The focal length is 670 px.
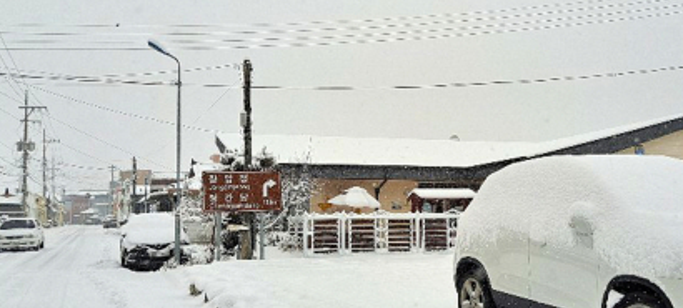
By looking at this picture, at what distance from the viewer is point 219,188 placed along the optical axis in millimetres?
15719

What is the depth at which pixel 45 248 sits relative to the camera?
1246 inches

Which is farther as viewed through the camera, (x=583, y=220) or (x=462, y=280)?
(x=462, y=280)

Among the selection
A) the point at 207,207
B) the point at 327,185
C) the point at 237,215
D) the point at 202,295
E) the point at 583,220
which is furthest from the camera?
the point at 327,185

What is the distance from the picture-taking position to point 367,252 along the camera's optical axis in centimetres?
1792

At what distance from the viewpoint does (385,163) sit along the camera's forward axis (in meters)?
28.4

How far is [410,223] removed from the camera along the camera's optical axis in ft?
60.8

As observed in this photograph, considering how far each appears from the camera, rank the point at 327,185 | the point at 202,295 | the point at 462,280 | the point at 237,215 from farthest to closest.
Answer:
1. the point at 327,185
2. the point at 237,215
3. the point at 202,295
4. the point at 462,280

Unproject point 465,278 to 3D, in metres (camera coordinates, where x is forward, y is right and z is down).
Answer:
(6.91, 1.30, 1.31)

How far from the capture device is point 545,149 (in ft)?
86.5

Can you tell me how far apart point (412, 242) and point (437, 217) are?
102cm

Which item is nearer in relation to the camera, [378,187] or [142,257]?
[142,257]

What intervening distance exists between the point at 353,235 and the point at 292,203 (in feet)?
17.2

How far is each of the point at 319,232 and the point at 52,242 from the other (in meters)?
28.0

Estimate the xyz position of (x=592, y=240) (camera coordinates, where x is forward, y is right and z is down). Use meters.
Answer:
(4.92, 1.90, 0.66)

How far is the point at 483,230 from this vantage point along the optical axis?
21.6 ft

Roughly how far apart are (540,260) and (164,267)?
1409 centimetres

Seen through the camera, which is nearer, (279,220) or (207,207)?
(207,207)

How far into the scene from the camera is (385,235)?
18506 millimetres

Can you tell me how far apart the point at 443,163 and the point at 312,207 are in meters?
6.02

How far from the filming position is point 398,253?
17.1 m

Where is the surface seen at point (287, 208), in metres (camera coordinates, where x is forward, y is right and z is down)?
(22.66, -1.78, 1.84)

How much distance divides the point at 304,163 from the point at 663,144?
1366cm
